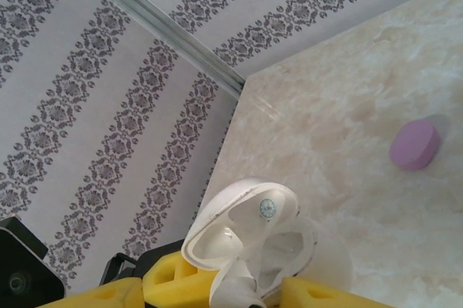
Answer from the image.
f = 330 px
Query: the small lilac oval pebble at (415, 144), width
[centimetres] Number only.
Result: 4.6
